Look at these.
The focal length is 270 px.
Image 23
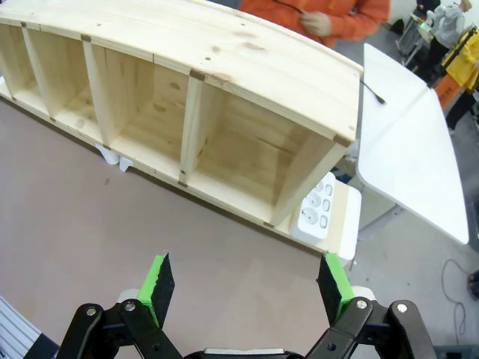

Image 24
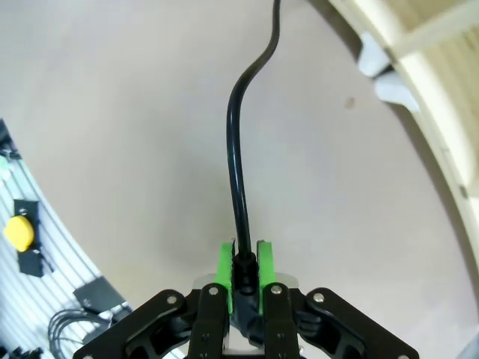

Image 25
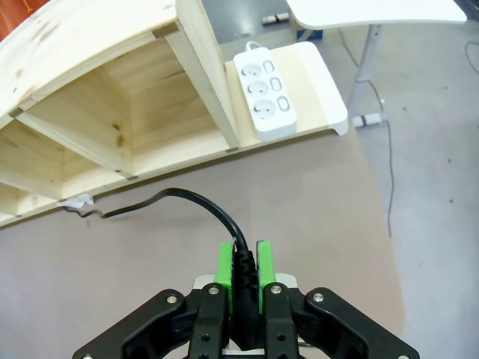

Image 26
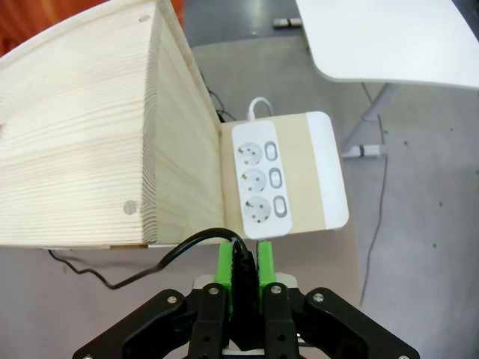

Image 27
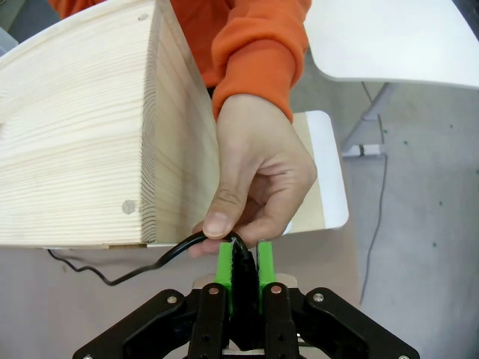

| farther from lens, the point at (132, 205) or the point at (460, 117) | The point at (460, 117) |
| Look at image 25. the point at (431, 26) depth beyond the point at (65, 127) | 118.9 centimetres |
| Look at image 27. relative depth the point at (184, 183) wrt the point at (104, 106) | 6.9 centimetres |
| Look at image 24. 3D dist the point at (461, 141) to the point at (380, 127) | 10.6 centimetres |
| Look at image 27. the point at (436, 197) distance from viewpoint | 127.5 centimetres |
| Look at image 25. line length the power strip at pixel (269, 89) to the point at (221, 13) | 193.0 centimetres |
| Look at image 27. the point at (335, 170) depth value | 41.9 centimetres |
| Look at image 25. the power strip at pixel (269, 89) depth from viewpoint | 43.5 centimetres |
